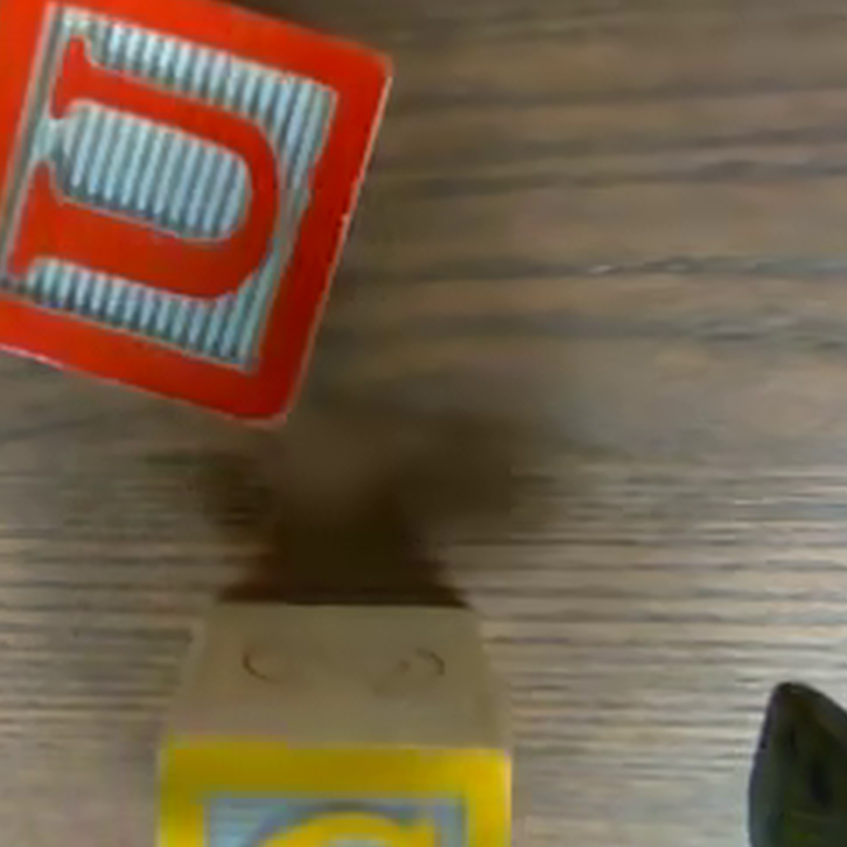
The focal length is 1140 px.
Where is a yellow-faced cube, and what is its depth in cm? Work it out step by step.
Pixel: (337, 768)
Edge pixels: (162, 801), (509, 801)
Apparent size = 509 - 162 = 347 px
Actual size ≈ 2.9 cm
Distance from the camera = focal length × actual size / apparent size = 1140 × 2.9 / 347 = 9.5 cm
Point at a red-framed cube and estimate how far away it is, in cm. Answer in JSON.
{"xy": [173, 120], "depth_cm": 8.7}
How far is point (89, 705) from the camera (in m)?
0.13
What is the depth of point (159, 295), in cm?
9.0
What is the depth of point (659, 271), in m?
0.12
